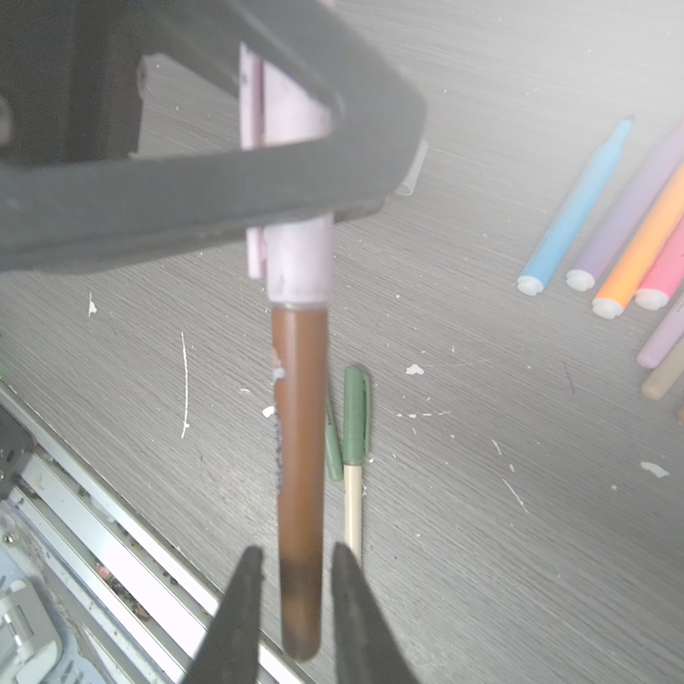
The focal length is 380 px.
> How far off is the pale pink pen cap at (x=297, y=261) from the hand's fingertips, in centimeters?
approx. 6.9 cm
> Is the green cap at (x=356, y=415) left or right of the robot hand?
right
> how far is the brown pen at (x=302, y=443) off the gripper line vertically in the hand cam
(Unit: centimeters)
up by 3.8 cm
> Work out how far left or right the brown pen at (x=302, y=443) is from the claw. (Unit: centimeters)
right by 0.1 cm
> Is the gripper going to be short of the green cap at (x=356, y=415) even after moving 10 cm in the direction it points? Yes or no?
yes
